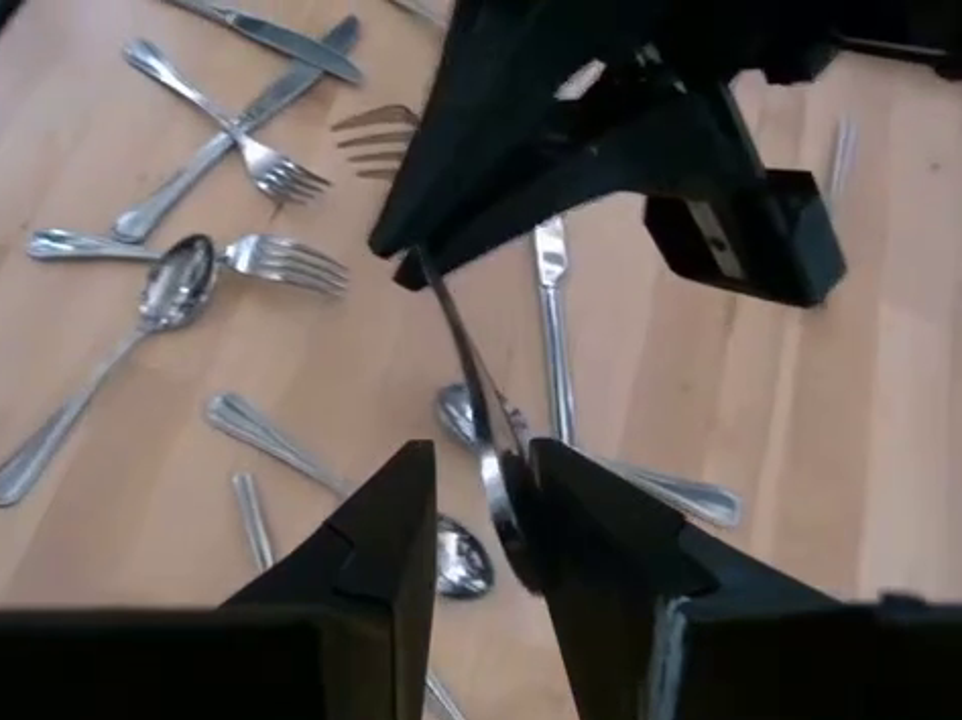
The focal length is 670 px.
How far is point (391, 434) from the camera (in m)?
0.369
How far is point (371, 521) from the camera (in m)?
0.075
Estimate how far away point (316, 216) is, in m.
0.415
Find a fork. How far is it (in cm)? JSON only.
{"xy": [283, 180], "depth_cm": 41.8}
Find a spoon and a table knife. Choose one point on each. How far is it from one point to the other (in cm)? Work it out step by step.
Spoon: pixel (184, 273), depth ≈ 37.6 cm
Table knife: pixel (143, 216), depth ≈ 40.2 cm
Difference in the image plane ≈ 5.1 cm
Depth difference = 40.2 − 37.6 = 2.6 cm
Total distance = √(difference in the image plane² + depth difference²) = √(5.1² + 2.6²) = 5.7 cm
